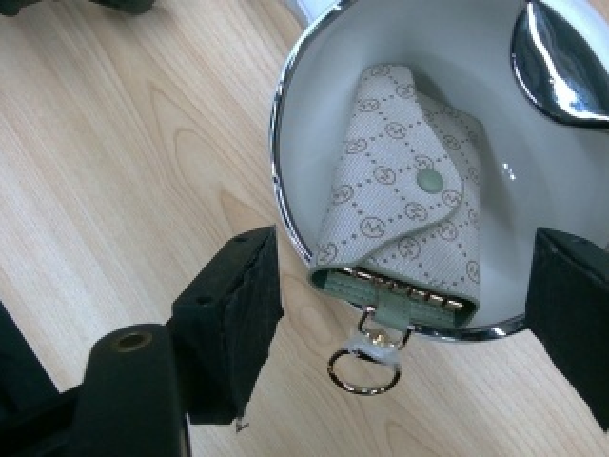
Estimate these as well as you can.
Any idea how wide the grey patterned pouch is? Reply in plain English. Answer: The true width of the grey patterned pouch is 5.8 centimetres.
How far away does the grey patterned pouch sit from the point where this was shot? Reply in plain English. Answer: The grey patterned pouch appears at a camera distance of 14.3 centimetres.
